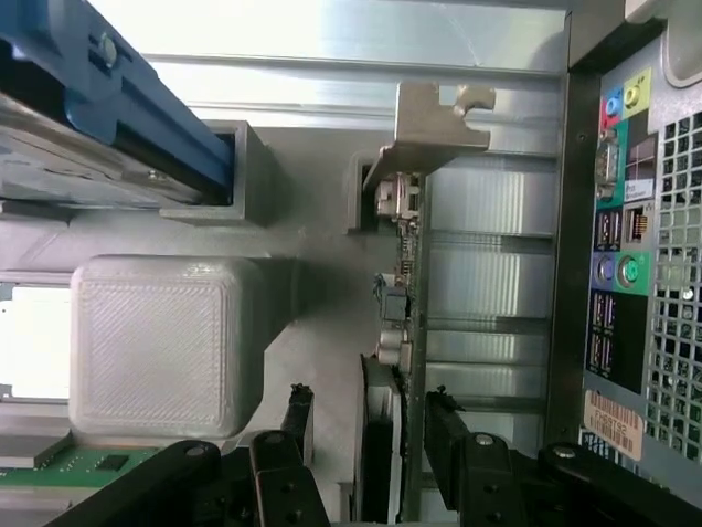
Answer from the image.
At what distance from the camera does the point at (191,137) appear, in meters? Looks like 0.131 m.
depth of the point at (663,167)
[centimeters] I'd estimate 15.4 cm.
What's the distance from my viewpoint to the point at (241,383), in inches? I'd estimate 2.7 in.
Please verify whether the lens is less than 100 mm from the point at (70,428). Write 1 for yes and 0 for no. 0
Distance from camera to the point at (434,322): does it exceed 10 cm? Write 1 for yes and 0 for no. 1
